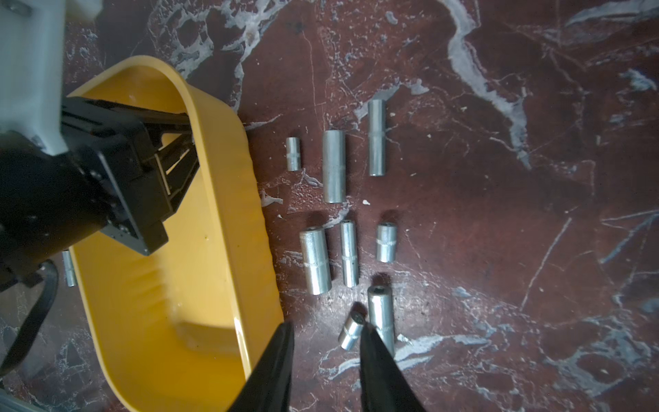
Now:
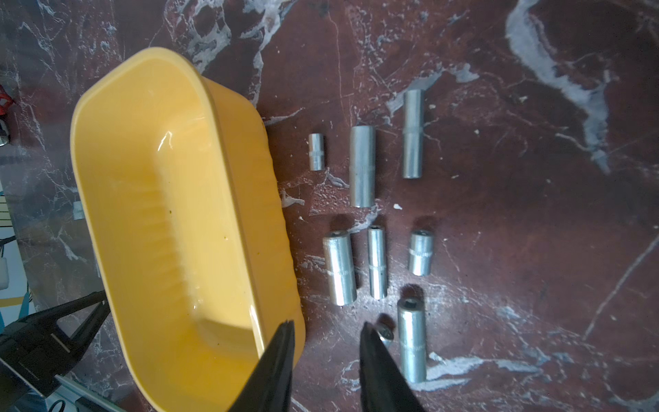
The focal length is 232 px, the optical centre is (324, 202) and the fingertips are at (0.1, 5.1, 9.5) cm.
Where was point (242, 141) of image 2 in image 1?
[223, 143]
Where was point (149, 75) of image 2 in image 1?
[132, 81]
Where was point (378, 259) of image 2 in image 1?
[350, 249]
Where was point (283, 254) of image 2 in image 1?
[263, 251]
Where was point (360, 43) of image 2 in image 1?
[331, 59]
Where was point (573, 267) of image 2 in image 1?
[509, 249]
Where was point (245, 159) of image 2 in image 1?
[227, 159]
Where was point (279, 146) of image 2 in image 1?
[259, 149]
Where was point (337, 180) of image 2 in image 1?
[313, 180]
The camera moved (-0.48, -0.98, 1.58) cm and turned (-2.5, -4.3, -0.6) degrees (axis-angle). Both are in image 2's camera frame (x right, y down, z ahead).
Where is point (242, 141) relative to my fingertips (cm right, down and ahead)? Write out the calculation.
Same point in image 1: (223, 143)
Lens distortion: small
With the camera's turn undone = (223, 143) rotated by (2.5, 4.3, 0.6) degrees = (243, 133)
Shift in y = 133 - 141 = -8 px, too small to triangulate
Depth ≈ 14.7 cm
Right of the camera ≈ -5.2 cm
Down from the camera ≈ -3.6 cm
From the fingertips = (right, down, depth) - fingertips = (-5.2, -3.6, 14.7) - (0.1, 5.1, 9.5) = (-5.3, -8.7, 5.2) cm
Would closing now pinch that exact spot? no
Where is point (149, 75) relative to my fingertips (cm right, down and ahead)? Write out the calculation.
Same point in image 1: (132, 81)
Lens distortion: small
With the camera's turn undone = (132, 81) rotated by (2.5, 4.3, 0.6) degrees = (157, 73)
Shift in x = 157 - 149 = 8 px, too small to triangulate
Depth ≈ 15.1 cm
Right of the camera ≈ -11.4 cm
Down from the camera ≈ -7.7 cm
From the fingertips = (right, down, depth) - fingertips = (-11.4, -7.7, 15.1) - (0.1, 5.1, 9.5) = (-11.5, -12.8, 5.6) cm
Would closing now pinch that exact spot? no
